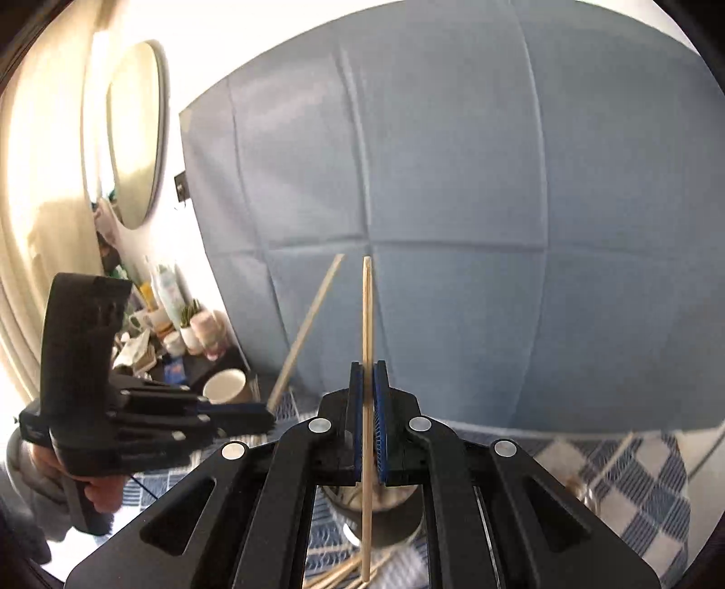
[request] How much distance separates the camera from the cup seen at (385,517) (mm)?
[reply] 192 millimetres
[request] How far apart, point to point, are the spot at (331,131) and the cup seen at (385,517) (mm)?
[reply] 414 millimetres
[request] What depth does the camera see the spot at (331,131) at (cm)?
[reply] 29.1 centimetres
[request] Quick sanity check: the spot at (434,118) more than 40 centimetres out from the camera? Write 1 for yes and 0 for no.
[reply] 0
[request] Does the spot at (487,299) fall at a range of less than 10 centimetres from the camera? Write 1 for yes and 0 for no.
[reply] 0
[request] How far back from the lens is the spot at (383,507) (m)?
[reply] 0.187 metres
